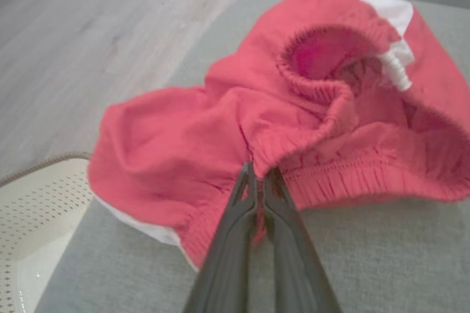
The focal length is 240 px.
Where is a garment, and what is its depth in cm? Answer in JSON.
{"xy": [335, 102], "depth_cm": 11.0}
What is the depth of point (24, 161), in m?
0.569
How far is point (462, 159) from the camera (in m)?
0.114
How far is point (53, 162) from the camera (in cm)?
39.3
